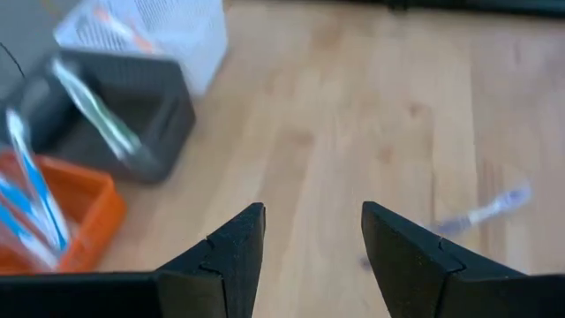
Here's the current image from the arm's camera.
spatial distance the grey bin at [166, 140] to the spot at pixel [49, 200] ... 0.130 metres
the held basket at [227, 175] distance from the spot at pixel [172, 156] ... No held basket visible
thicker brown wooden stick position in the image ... Not in frame
